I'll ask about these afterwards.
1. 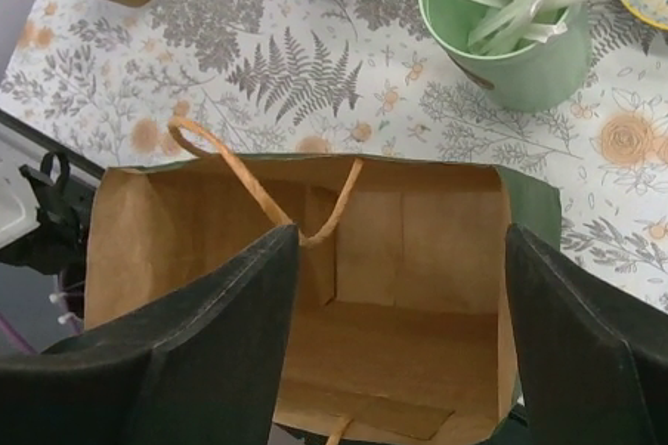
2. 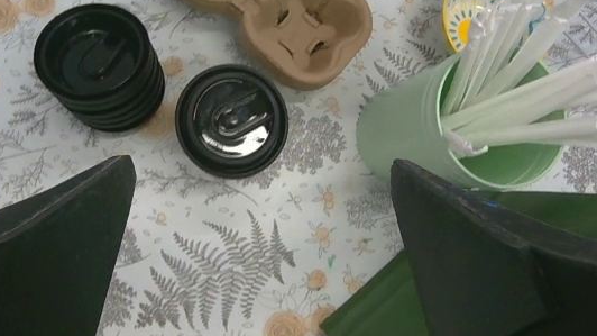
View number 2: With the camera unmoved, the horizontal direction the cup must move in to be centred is left.
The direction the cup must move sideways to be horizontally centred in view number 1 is left.
